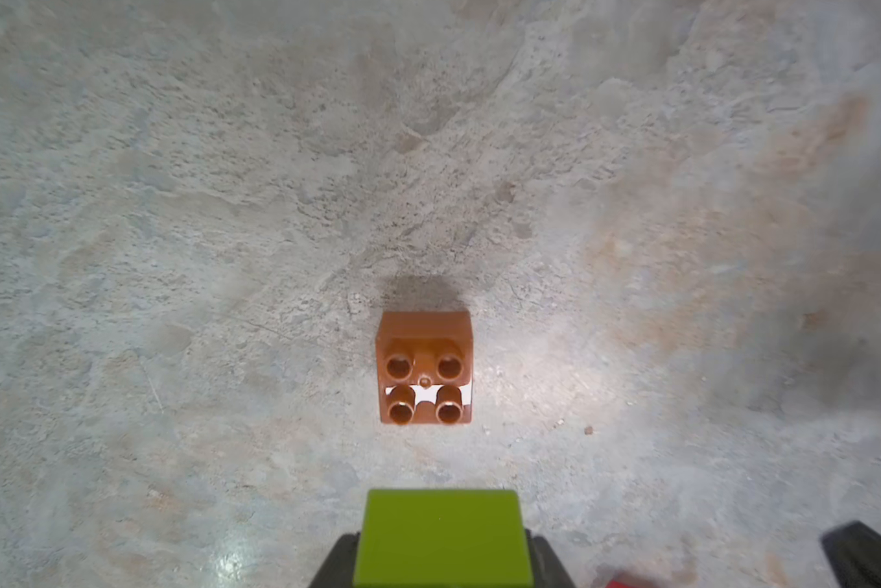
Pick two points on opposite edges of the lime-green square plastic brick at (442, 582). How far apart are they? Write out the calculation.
Actual span ~ 3.2 cm
Edges: (354, 582), (532, 582)
Span in the image = 532 - 354 = 178 px
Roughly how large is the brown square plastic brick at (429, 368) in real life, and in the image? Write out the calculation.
Actual span ~ 3.0 cm
Edges: (377, 368), (472, 368)
Span in the image = 472 - 377 = 95 px
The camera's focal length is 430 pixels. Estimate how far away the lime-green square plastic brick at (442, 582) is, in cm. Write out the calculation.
Depth = focal length * actual span / span in the image = 430 * 3.2 / 178 = 7.7 cm
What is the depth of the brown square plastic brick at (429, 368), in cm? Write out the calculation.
Depth = focal length * actual span / span in the image = 430 * 3.0 / 95 = 13.6 cm
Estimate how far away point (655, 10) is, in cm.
11.8
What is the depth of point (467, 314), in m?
0.15
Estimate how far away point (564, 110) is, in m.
0.13
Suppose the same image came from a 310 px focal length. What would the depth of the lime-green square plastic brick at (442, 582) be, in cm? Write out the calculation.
Depth = focal length * actual span / span in the image = 310 * 3.2 / 178 = 5.6 cm
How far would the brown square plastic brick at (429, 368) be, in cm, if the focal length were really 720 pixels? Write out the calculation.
Depth = focal length * actual span / span in the image = 720 * 3.0 / 95 = 22.7 cm
